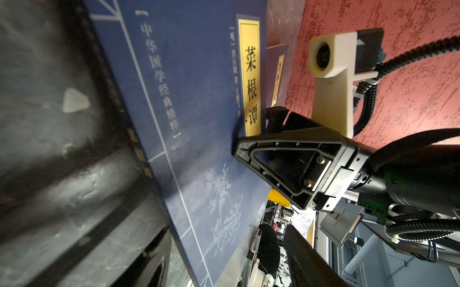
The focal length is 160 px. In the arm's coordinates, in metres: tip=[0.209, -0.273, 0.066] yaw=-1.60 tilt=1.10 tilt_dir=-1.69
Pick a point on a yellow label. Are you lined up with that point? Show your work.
Yellow label: pixel (250, 37)
Going straight down, the gripper lands at: (186, 214)
Gap right in the image ~ 0.080 m
Gap up in the image ~ 0.092 m
Image right, in the arm's axes = (cos(yaw), sin(yaw)) = (cos(-1.60), sin(-1.60)) = (-0.029, -1.000)
Image up, in the arm's axes = (-sin(yaw), cos(yaw)) = (1.000, -0.029)
Move = gap right * image right + gap up * image up = 0.080 * (-0.029, -1.000) + 0.092 * (1.000, -0.029) = (0.090, -0.083) m
Target = tip + move = (0.209, -0.273) + (0.090, -0.083) = (0.299, -0.356) m
Length of the move = sqrt(0.090**2 + (-0.083)**2) = 0.122 m
Lined up (within 0.02 m)? 0.122 >= 0.02, so no
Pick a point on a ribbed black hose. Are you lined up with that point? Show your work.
Ribbed black hose: pixel (393, 64)
Going straight down, the gripper lands at: (186, 214)
Gap right in the image ~ 0.149 m
Gap up in the image ~ 0.075 m
Image right, in the arm's axes = (cos(yaw), sin(yaw)) = (cos(-1.60), sin(-1.60)) = (-0.029, -1.000)
Image up, in the arm's axes = (-sin(yaw), cos(yaw)) = (1.000, -0.029)
Move = gap right * image right + gap up * image up = 0.149 * (-0.029, -1.000) + 0.075 * (1.000, -0.029) = (0.071, -0.151) m
Target = tip + move = (0.209, -0.273) + (0.071, -0.151) = (0.280, -0.424) m
Length of the move = sqrt(0.071**2 + (-0.151)**2) = 0.167 m
Lined up (within 0.02 m)? 0.167 >= 0.02, so no
